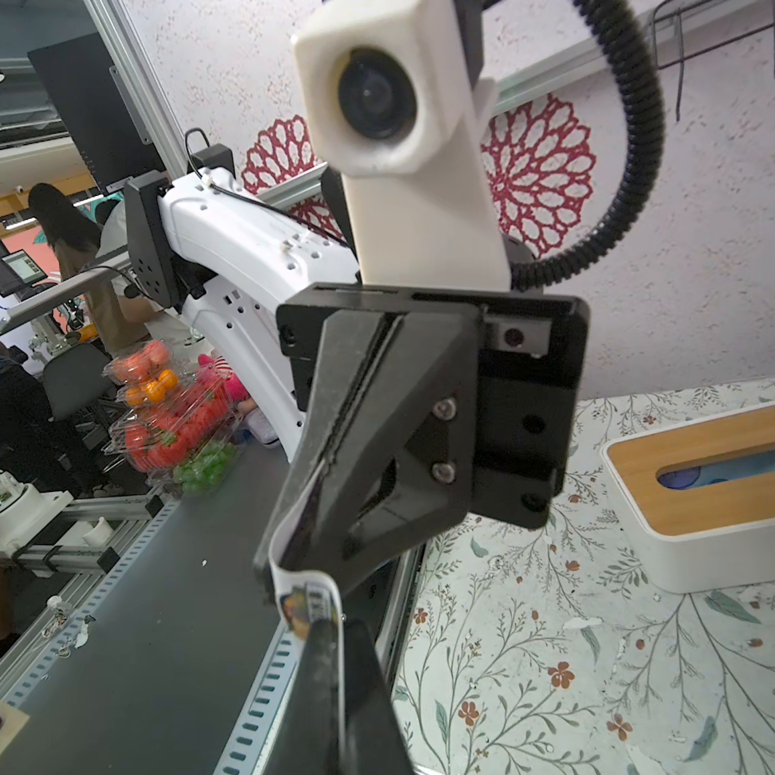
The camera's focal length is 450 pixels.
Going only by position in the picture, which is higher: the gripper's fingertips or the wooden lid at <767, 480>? The wooden lid at <767, 480>
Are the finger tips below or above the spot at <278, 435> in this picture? Below
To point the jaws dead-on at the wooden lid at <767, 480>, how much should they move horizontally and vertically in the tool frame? 33.4 centimetres right; 12.7 centimetres down
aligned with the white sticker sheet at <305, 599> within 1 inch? Yes
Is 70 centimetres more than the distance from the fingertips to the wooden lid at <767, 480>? Yes
